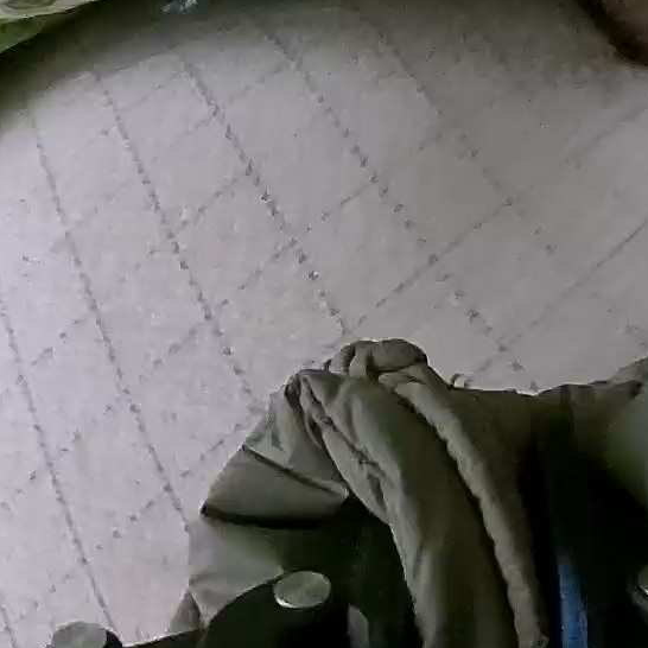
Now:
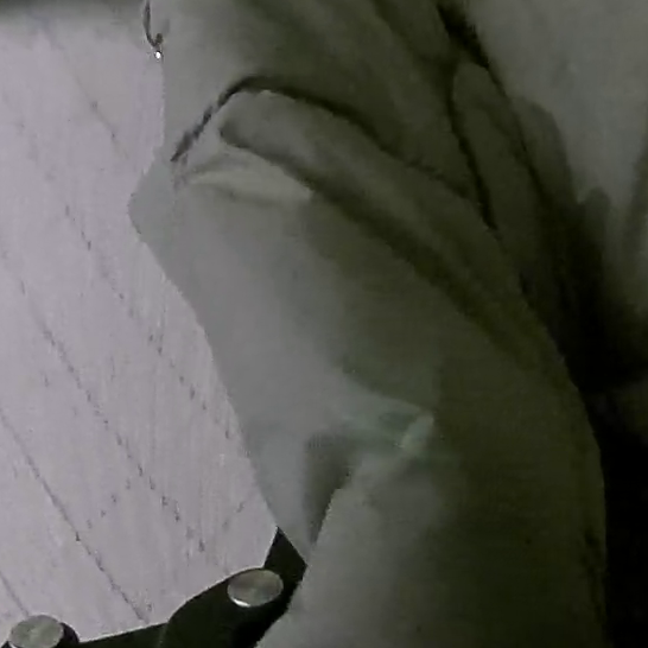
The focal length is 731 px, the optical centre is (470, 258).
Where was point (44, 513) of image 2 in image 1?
out of view
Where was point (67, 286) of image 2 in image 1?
[197, 422]
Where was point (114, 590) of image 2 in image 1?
out of view
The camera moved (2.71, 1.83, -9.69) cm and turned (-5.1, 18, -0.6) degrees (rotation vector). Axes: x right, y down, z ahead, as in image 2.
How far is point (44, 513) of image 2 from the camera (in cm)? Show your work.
Match in image 1: out of view, so can't triangulate
Depth by eye ≈ 21.6 cm
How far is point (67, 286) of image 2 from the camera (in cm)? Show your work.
Match in image 1: (197, 422)
Lens distortion: too large to triangulate
Depth by eye ≈ 26.1 cm
